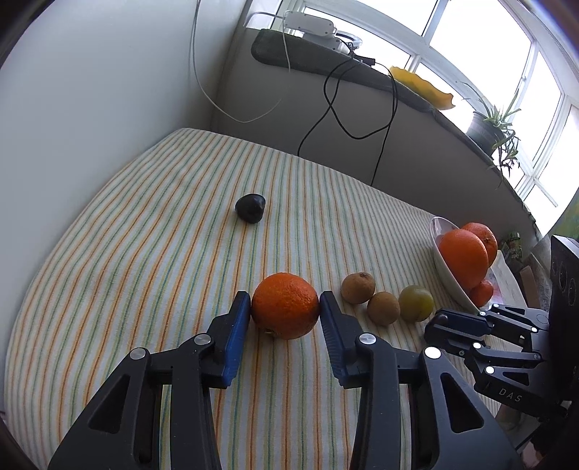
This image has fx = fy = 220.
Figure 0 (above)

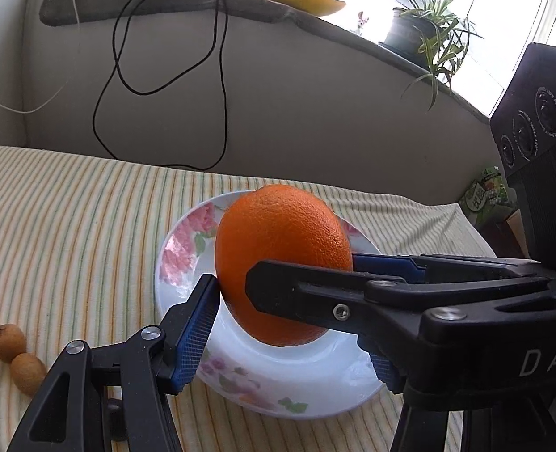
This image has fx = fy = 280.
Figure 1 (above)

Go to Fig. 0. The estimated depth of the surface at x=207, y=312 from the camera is 121mm.
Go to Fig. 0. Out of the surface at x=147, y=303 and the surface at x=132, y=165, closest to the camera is the surface at x=147, y=303.
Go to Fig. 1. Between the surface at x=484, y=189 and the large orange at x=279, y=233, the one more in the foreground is the large orange at x=279, y=233.
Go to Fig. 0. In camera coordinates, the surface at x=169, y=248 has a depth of 141mm.
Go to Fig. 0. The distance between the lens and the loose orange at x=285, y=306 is 105mm.
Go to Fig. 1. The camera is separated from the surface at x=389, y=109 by 489mm.
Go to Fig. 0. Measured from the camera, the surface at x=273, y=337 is 124mm away.
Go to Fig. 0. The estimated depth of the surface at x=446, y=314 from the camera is 149mm.
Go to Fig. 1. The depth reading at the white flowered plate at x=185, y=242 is 176mm.
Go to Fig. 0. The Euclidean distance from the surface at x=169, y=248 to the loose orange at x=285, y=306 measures 92mm.
